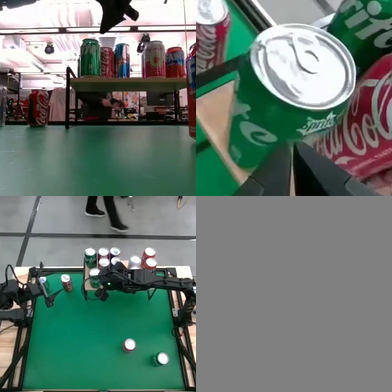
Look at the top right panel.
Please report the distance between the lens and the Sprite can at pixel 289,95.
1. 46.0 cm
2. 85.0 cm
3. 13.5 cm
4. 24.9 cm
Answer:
3
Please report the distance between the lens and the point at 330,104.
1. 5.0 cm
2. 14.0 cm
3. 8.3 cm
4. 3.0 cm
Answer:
2
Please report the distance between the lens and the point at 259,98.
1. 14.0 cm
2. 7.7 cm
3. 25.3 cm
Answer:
1
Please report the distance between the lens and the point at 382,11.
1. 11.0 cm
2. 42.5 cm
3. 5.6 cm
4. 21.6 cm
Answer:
4
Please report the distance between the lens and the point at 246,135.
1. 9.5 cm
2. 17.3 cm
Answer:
2
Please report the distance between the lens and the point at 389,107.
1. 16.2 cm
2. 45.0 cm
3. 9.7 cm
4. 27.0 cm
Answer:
1
